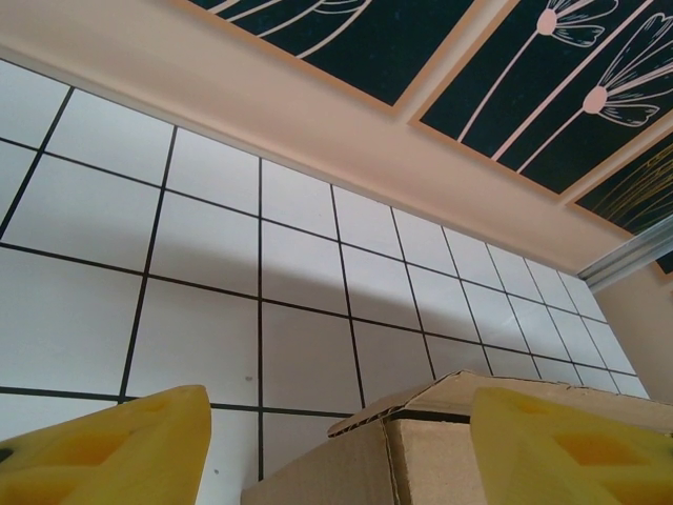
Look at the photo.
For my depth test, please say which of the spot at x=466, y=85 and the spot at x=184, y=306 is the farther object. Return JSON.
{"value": "spot at x=466, y=85"}
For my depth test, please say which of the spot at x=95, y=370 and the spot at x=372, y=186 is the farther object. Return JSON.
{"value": "spot at x=372, y=186"}
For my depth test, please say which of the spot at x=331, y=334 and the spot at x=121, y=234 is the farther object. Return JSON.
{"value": "spot at x=331, y=334"}
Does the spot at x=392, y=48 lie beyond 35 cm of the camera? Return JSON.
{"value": true}
